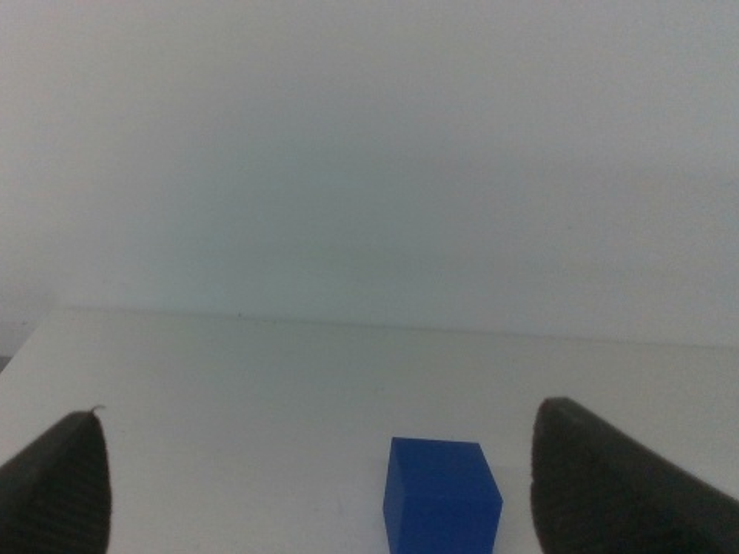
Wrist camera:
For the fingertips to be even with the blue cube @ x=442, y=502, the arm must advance 7.3 in.
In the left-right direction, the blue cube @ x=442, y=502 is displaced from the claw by 2.7 in right.
